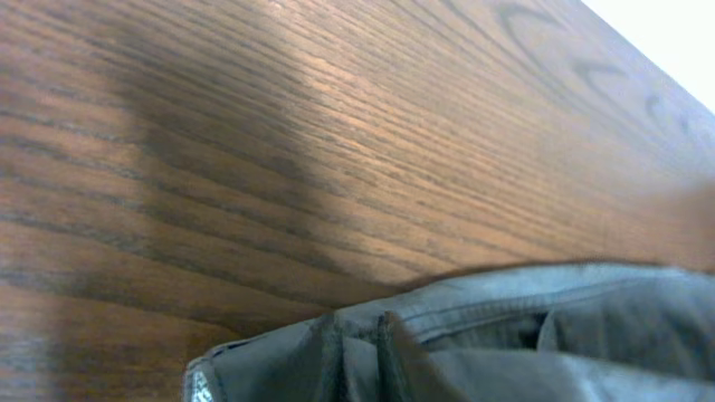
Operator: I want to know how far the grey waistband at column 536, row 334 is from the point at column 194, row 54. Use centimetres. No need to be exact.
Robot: ~22 cm.
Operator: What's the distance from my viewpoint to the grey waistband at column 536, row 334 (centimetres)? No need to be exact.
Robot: ~21 cm.
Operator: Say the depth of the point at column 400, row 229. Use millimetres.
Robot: ~173 mm.
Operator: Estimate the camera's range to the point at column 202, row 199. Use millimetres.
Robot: ~129 mm.
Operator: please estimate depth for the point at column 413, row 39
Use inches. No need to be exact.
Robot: ~8 in.
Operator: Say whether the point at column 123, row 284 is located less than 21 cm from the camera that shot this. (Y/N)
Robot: Y.
